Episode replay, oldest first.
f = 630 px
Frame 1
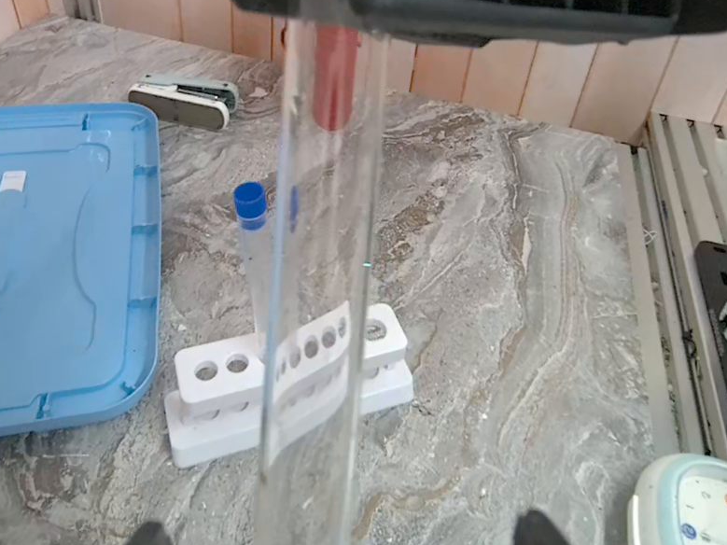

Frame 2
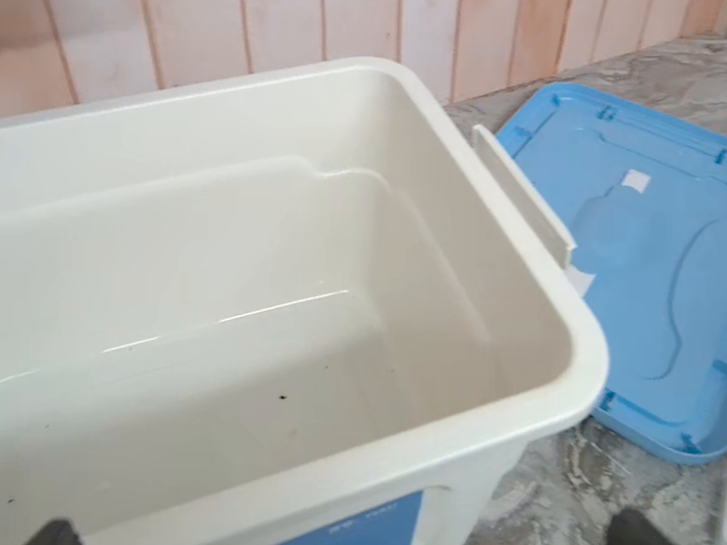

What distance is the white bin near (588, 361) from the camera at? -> approx. 23.7 cm
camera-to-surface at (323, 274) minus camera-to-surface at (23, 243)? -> approx. 9.7 cm
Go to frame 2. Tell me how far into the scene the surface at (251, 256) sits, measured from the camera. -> approx. 42.5 cm
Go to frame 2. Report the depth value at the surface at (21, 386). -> approx. 41.6 cm
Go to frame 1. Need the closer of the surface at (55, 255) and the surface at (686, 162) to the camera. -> the surface at (55, 255)
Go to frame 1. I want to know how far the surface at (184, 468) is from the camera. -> approx. 38.5 cm
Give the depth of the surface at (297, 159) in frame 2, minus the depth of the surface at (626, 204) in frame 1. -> -21.5 cm
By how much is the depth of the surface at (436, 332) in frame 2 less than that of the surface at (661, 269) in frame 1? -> 18.1 cm
